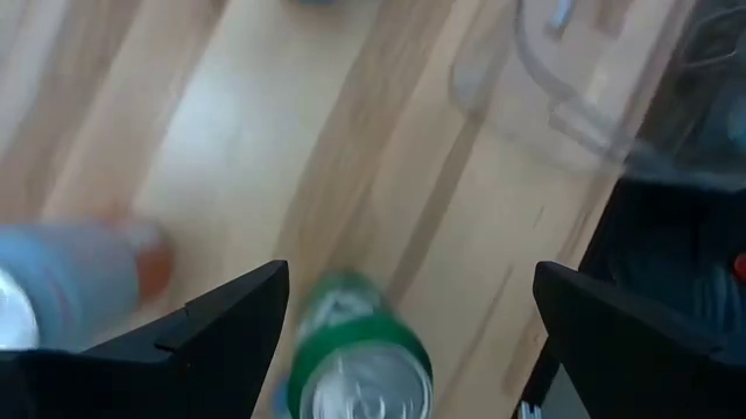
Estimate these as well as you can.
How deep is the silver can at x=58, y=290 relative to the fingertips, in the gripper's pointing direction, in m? Approximately 0.020 meters.
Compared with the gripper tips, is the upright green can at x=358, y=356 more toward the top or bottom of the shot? The upright green can at x=358, y=356 is nearer the bottom of the shot than the gripper tips.
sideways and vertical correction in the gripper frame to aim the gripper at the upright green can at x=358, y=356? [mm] Move 18 millimeters to the left and 51 millimeters down.
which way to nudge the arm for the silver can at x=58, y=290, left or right The answer is left.
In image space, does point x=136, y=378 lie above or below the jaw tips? In the image, point x=136, y=378 is below the jaw tips.
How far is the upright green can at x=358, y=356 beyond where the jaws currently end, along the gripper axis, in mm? About 27 millimeters along the axis.
